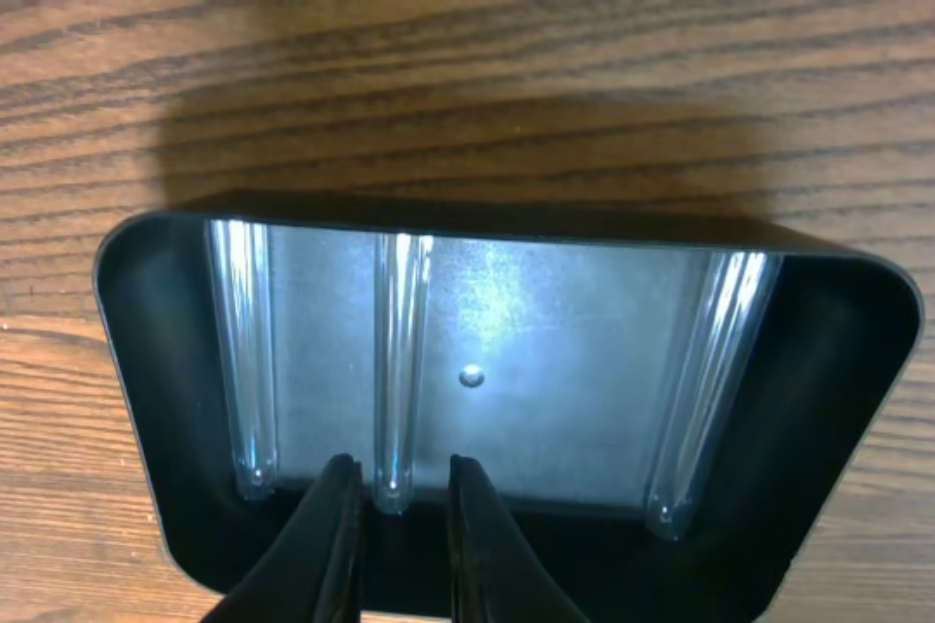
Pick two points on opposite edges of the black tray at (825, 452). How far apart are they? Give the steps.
Real size ≈ 18.5 cm
Opposite edges: (130, 409), (878, 409)
Size in the image = 878 − 130 = 748 px
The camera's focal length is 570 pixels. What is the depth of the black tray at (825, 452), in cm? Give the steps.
Depth = focal length × real size / size in the image = 570 × 18.5 / 748 = 14.1 cm
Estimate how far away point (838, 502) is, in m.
0.201
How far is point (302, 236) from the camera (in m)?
0.167
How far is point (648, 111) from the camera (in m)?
0.143
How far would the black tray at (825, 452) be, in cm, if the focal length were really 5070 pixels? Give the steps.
Depth = focal length × real size / size in the image = 5070 × 18.5 / 748 = 125.4 cm
